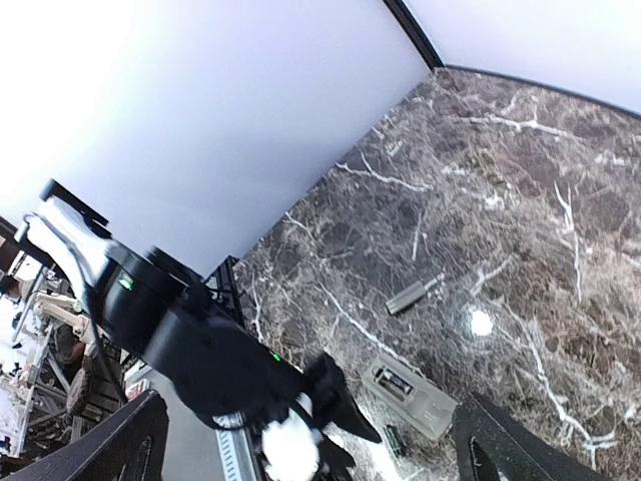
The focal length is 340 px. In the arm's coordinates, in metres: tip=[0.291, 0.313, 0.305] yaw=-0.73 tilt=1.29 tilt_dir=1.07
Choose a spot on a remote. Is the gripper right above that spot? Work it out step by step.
Remote: at (413, 394)
Going straight down, the gripper lands at: (498, 455)
Offset right in the image ≈ -0.076 m
Offset up in the image ≈ 0.088 m
Image right, in the arm's axes = (cos(yaw), sin(yaw)) = (cos(-0.73), sin(-0.73)) = (0.745, -0.667)
Image up, in the arm's axes = (-sin(yaw), cos(yaw)) = (0.667, 0.745)
Move = offset right × image right + offset up × image up = -0.076 × (0.745, -0.667) + 0.088 × (0.667, 0.745) = (0.002, 0.116) m
Target = tip + move = (0.291, 0.313) + (0.002, 0.116) = (0.293, 0.429) m
Length of the move = √(0.002² + 0.116²) = 0.116 m
Lined up (within 0.02 m)? 0.116 ≥ 0.02, so no
